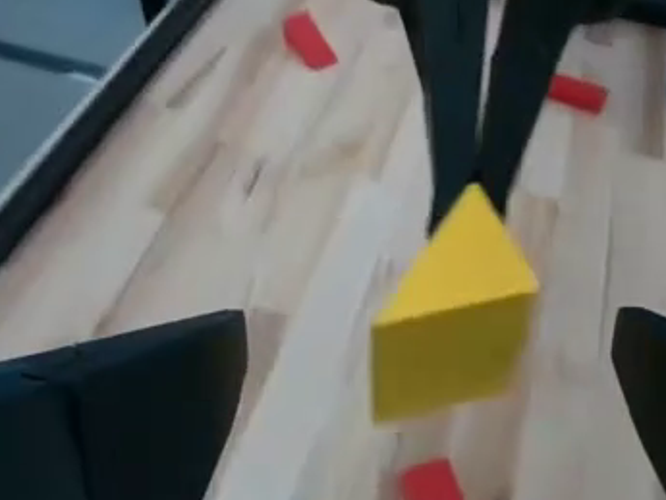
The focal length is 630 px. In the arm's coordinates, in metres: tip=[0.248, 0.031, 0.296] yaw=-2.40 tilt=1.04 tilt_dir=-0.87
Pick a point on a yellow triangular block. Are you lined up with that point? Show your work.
Yellow triangular block: at (454, 305)
Where the gripper would land if lowered straight down: (430, 339)
Offset right in the image ≈ 0.003 m
Offset up in the image ≈ 0.004 m
Image right, in the arm's axes = (cos(yaw), sin(yaw)) = (cos(-2.40), sin(-2.40)) = (-0.737, -0.675)
Image up, in the arm's axes = (-sin(yaw), cos(yaw)) = (0.675, -0.737)
Move = offset right × image right + offset up × image up = 0.003 × (-0.737, -0.675) + 0.004 × (0.675, -0.737) = (0.000, -0.005) m
Goal = tip + move = (0.248, 0.031) + (0.000, -0.005) = (0.248, 0.026) m
Distance to move = √(0.000² + (-0.005)²) = 0.005 m
Lined up (within 0.02 m)? 0.005 < 0.02, so yes
